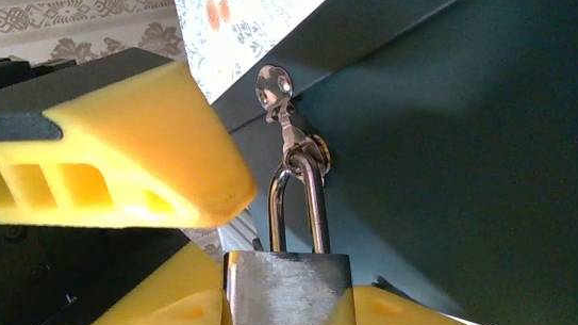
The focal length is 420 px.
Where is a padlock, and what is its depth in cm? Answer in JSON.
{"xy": [291, 299], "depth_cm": 8.2}
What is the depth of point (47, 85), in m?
0.09
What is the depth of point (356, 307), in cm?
7.9
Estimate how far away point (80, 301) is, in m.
0.13
